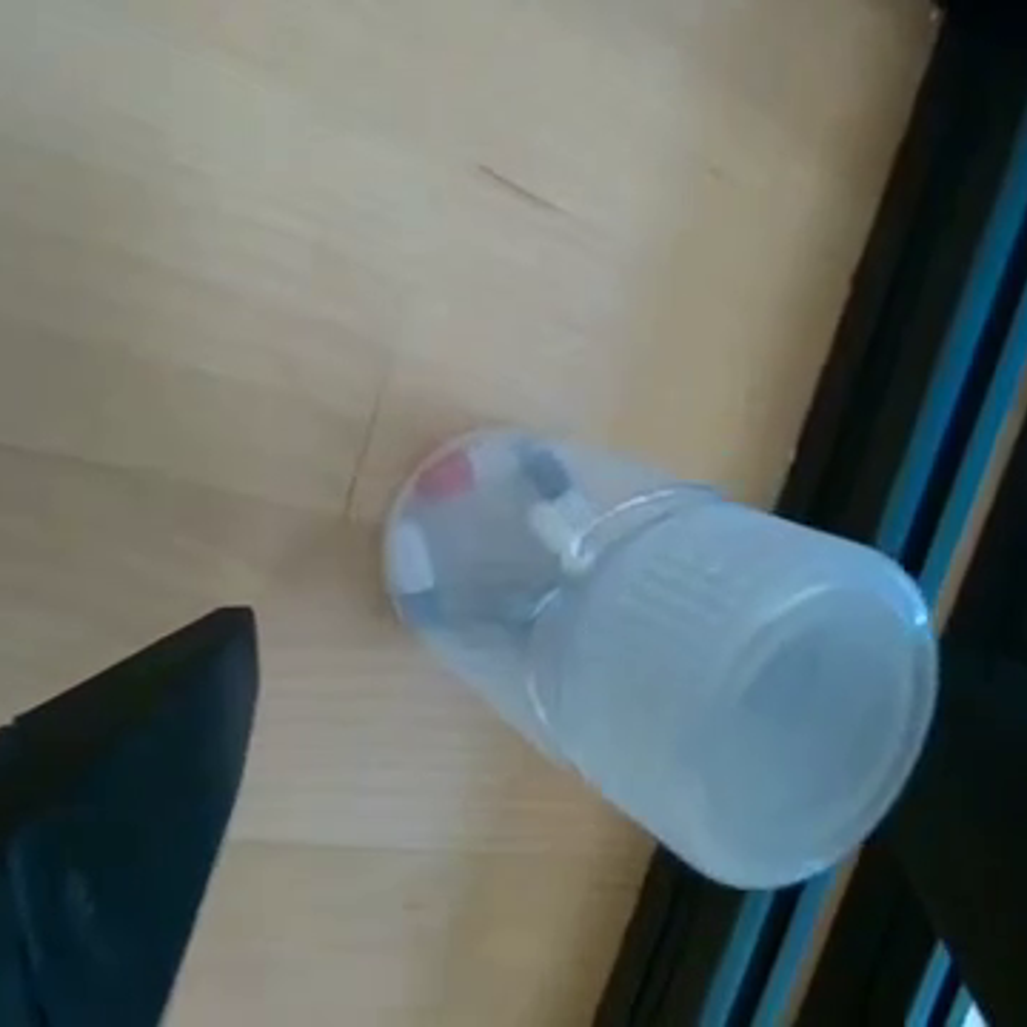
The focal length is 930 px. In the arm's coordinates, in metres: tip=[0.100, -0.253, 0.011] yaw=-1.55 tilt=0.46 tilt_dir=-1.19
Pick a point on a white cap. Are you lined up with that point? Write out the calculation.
White cap: at (677, 671)
Where the gripper would land: (537, 662)
Offset right in the picture ≈ -0.002 m
Offset up in the picture ≈ 0.009 m
Picture right, in the arm's axes = (cos(yaw), sin(yaw)) = (cos(-1.55), sin(-1.55)) = (0.021, -1.000)
Picture up, in the arm's axes = (-sin(yaw), cos(yaw)) = (1.000, 0.021)
Move = offset right · picture right + offset up · picture up = -0.002 · (0.021, -1.000) + 0.009 · (1.000, 0.021) = (0.009, 0.002) m
New position = tip + move = (0.100, -0.253) + (0.009, 0.002) = (0.109, -0.251) m
Length of the move = √(0.009² + 0.002²) = 0.009 m
Lined up (within 0.02 m)? 0.009 < 0.02, so yes
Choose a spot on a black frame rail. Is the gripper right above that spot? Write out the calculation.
Black frame rail: at (962, 375)
Where the gripper would land: (537, 662)
Offset right in the picture ≈ 0.077 m
Offset up in the picture ≈ 0.032 m
Picture right, in the arm's axes = (cos(yaw), sin(yaw)) = (cos(-1.55), sin(-1.55)) = (0.021, -1.000)
Picture up, in the arm's axes = (-sin(yaw), cos(yaw)) = (1.000, 0.021)
Move = offset right · picture right + offset up · picture up = 0.077 · (0.021, -1.000) + 0.032 · (1.000, 0.021) = (0.034, -0.076) m
New position = tip + move = (0.100, -0.253) + (0.034, -0.076) = (0.134, -0.329) m
Length of the move = √(0.034² + (-0.076)²) = 0.083 m
Lined up (within 0.02 m)? 0.083 ≥ 0.02, so no
